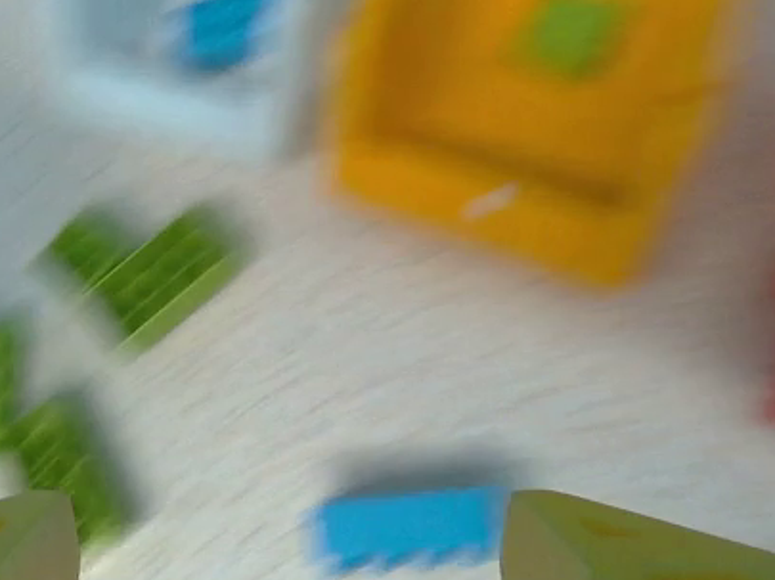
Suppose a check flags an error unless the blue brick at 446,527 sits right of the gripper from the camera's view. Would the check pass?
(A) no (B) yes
B
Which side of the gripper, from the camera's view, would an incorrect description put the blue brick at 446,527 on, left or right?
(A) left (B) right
A
